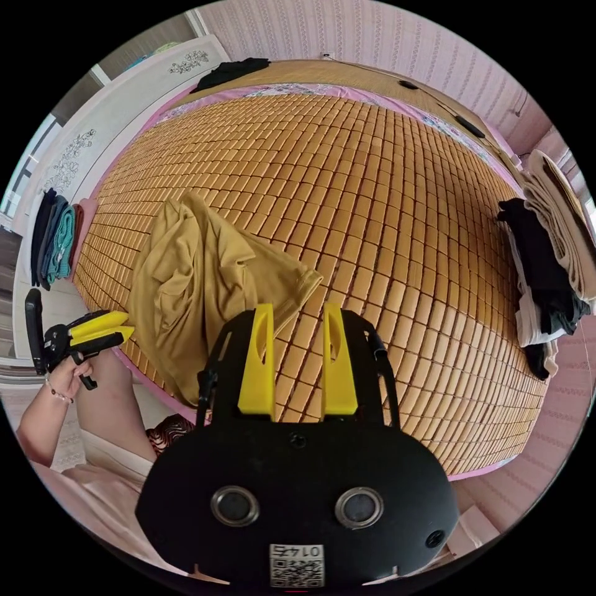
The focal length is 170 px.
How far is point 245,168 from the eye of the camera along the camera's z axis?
240 mm

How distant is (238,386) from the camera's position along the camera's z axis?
0.213 ft

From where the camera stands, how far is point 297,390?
0.613ft

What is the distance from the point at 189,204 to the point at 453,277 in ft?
1.366

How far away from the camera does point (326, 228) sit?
0.209 m

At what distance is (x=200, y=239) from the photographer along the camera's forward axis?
21.0cm

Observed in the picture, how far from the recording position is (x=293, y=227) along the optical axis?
0.703 ft

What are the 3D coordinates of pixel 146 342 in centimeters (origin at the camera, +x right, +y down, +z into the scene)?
(-22.8, 5.6, 19.5)

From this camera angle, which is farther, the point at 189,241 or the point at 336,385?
the point at 189,241

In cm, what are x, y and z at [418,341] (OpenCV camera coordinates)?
(14.5, 4.5, 18.3)

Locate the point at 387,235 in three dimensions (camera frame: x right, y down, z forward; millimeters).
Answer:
(115, -91, 202)

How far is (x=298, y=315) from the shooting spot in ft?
0.645

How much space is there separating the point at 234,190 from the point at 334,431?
315 mm

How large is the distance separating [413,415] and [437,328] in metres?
0.117

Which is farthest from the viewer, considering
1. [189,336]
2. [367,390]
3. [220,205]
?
[220,205]

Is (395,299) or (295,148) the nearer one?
(395,299)

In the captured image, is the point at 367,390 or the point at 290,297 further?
the point at 290,297

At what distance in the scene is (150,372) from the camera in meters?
0.204

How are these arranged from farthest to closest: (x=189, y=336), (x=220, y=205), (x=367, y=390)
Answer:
1. (x=220, y=205)
2. (x=189, y=336)
3. (x=367, y=390)

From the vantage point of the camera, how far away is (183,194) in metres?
0.244

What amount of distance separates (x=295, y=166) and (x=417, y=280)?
0.824 ft

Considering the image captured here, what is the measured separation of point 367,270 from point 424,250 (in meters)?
0.099

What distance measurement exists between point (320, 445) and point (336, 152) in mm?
360
